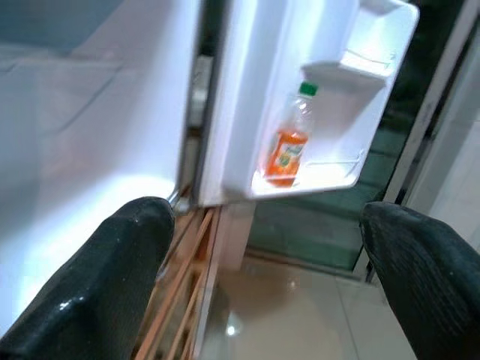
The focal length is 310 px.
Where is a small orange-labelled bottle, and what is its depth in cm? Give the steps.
Location: (292, 135)
Opposite edges: (276, 185), (308, 83)
Apparent size = sqrt((308 - 276)^2 + (185 - 83)^2) = 107 px
True size: about 19.0 cm
Distance = focal length * true size / apparent size = 310 * 19.0 / 107 = 55.0 cm
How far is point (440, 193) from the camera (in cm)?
109.8
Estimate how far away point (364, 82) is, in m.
0.586
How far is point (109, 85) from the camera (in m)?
0.454
